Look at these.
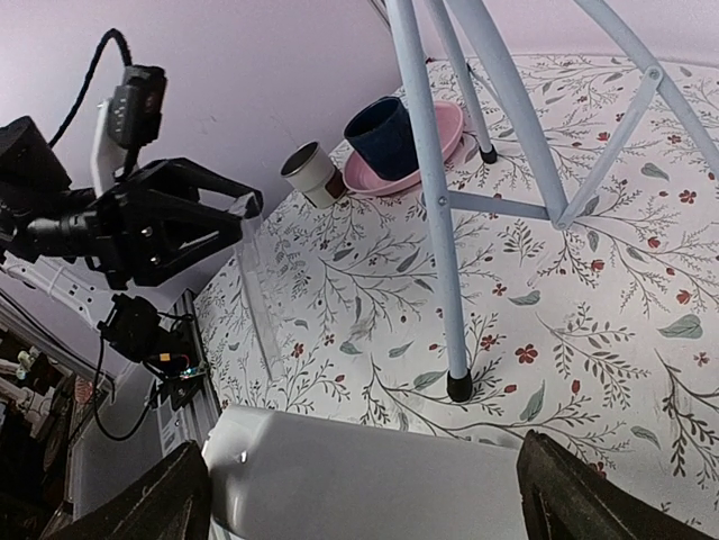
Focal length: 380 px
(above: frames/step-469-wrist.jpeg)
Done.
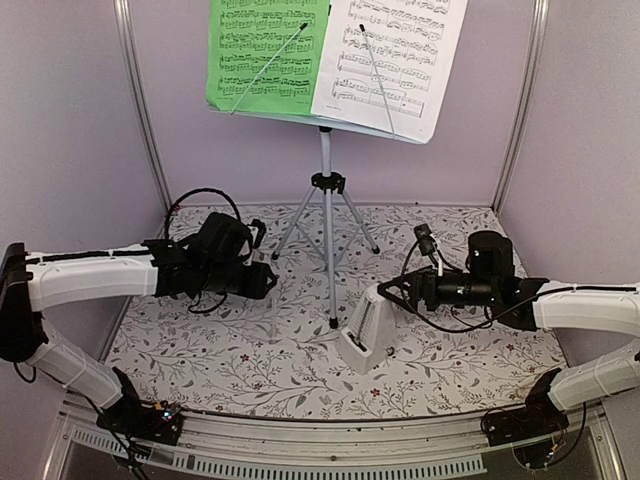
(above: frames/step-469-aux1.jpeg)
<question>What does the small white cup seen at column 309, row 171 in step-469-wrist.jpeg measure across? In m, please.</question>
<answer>The small white cup seen at column 309, row 171 in step-469-wrist.jpeg: about 0.067 m.</answer>
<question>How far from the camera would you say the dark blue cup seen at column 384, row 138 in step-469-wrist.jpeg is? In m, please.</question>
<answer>Maybe 0.452 m.</answer>
